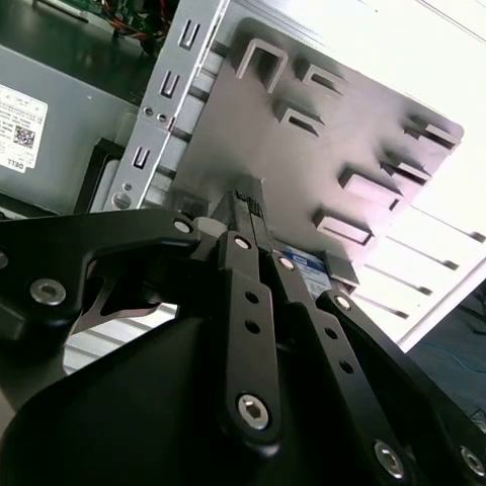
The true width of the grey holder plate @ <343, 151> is 212 mm.
